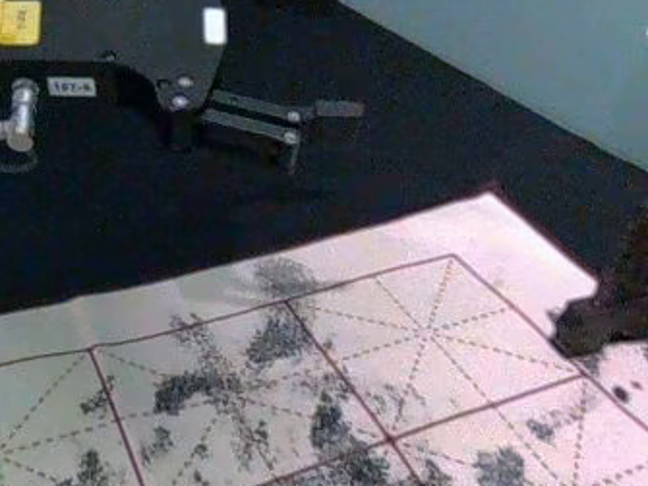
Which lies at a shorter distance from the camera: pixel column 45, row 24 or pixel column 339, row 299?
pixel column 45, row 24
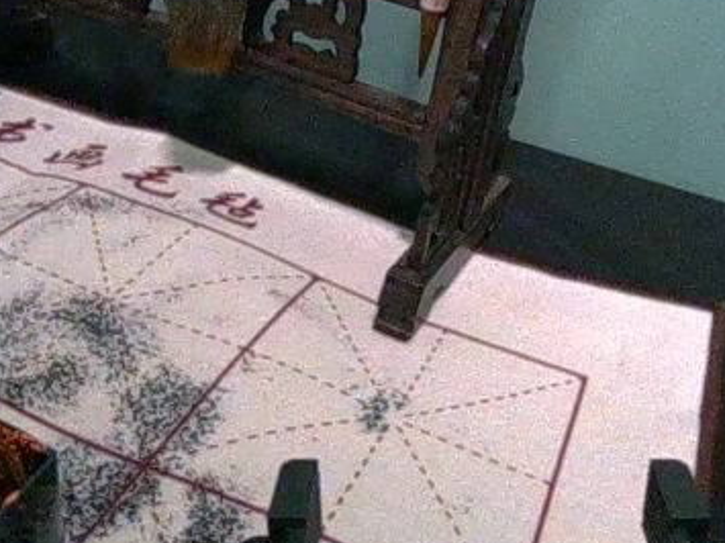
Which lies at a shorter distance from the camera: pixel column 303, row 121 or pixel column 11, row 456?
pixel column 11, row 456
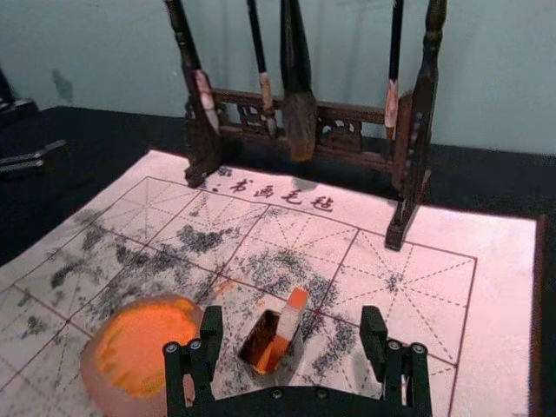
Which lies at a shorter distance from the camera: the orange-ended block at pixel column 292, row 314 or pixel column 98, row 360?
orange-ended block at pixel column 292, row 314
